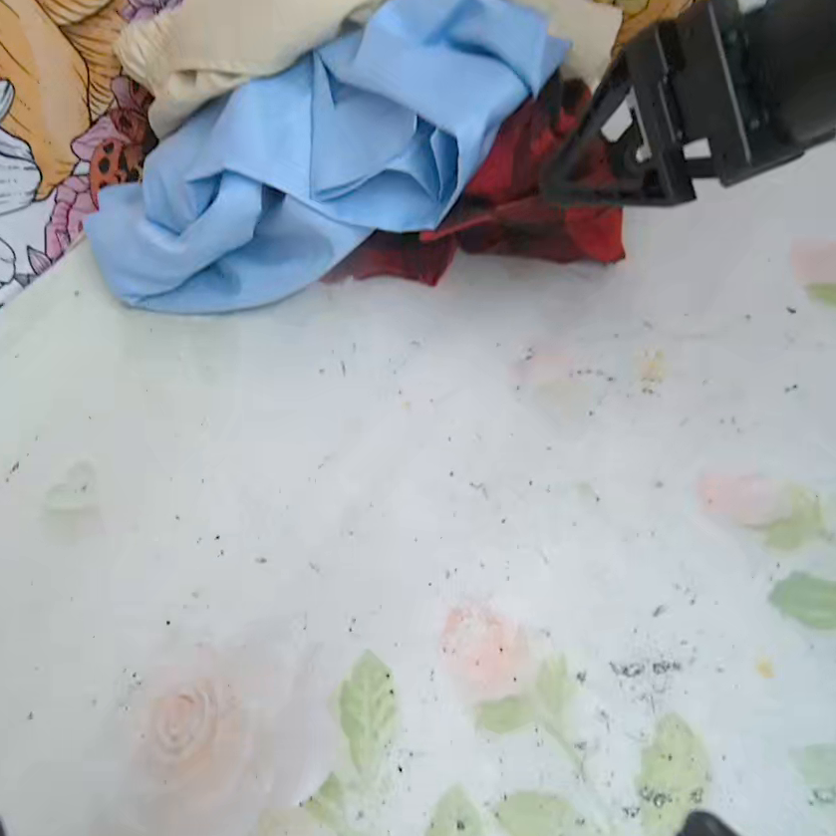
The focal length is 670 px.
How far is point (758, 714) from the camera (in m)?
0.304
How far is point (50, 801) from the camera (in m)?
0.320
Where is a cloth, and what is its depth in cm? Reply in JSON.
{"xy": [346, 145], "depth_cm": 39.1}
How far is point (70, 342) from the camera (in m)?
0.478
